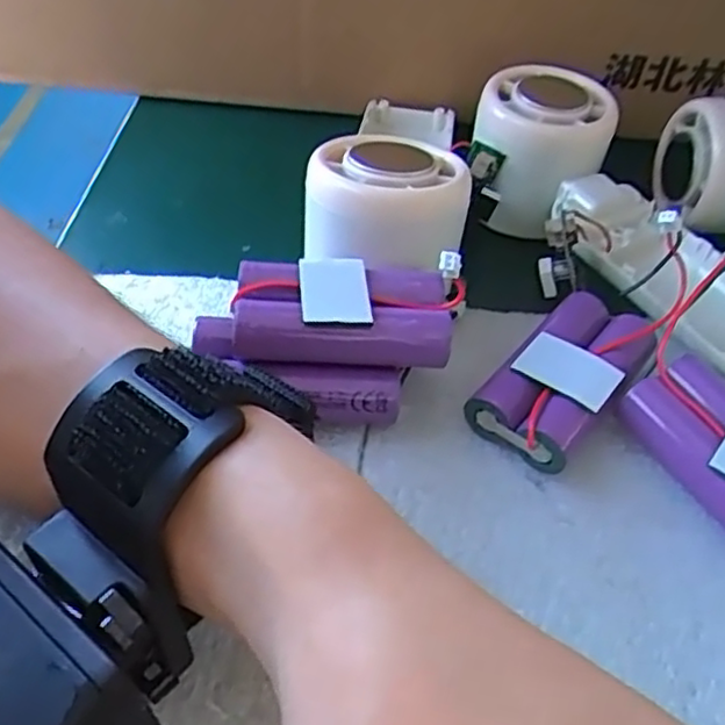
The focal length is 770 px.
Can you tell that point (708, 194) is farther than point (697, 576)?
Yes

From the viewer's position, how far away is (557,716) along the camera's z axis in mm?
112

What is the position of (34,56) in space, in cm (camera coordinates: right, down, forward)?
(-15.9, -14.9, 37.3)

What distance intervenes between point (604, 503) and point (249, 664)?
0.374ft

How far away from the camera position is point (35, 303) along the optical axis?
19.2 centimetres

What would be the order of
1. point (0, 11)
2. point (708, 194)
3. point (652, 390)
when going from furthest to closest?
point (0, 11)
point (708, 194)
point (652, 390)

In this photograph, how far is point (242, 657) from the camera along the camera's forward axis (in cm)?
19.3

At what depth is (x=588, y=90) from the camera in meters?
0.32

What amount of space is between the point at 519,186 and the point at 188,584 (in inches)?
8.88

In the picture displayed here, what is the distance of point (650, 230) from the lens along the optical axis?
1.022 feet

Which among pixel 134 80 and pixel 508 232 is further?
pixel 134 80

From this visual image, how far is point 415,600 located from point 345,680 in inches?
0.67

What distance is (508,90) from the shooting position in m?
0.32

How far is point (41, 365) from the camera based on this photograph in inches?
7.00

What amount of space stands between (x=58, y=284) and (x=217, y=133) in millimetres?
210

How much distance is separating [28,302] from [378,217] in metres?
0.11

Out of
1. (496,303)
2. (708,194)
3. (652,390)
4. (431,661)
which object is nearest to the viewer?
(431,661)

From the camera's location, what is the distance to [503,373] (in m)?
0.25

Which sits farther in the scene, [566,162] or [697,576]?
[566,162]

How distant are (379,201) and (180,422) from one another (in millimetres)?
118

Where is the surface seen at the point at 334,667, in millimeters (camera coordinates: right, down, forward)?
(-4, 47, 118)

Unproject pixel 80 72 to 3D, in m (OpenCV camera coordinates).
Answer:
(-0.139, -0.143, 0.380)

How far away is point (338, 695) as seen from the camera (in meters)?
0.12
